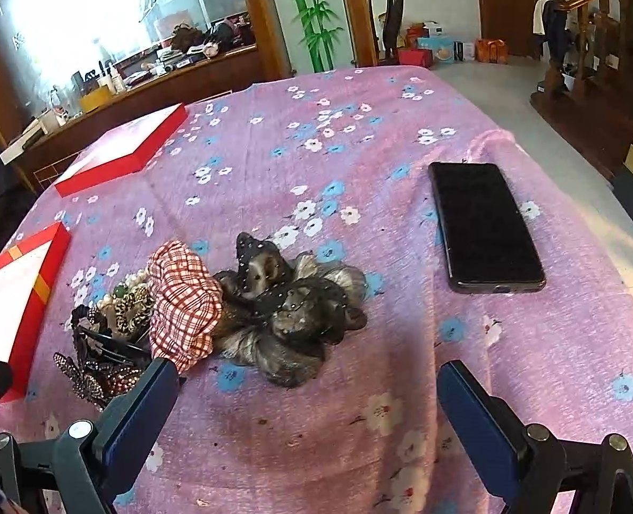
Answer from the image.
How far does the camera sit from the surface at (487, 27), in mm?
2951 mm
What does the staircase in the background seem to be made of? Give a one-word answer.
Wood
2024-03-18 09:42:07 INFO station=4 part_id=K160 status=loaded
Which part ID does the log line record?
The log line records part ID K160.
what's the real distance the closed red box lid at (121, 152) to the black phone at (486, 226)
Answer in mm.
563 mm
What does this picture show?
A table with a pink floral cloth holds a pile of hair accessories, a phone and red-edged boxes or lids, with two gripper jaws in the foreground.
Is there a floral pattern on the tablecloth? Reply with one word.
Yes
